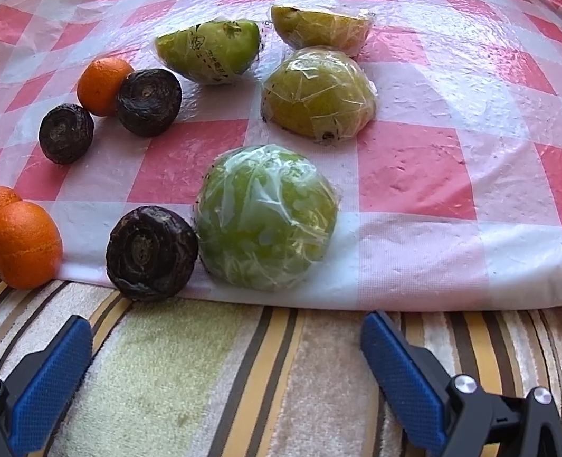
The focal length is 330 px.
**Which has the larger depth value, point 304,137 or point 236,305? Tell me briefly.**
As for point 304,137 and point 236,305, the farther away is point 304,137.

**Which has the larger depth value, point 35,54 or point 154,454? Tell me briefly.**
As for point 35,54 and point 154,454, the farther away is point 35,54.

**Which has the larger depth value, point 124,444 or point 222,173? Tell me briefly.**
As for point 124,444 and point 222,173, the farther away is point 222,173.

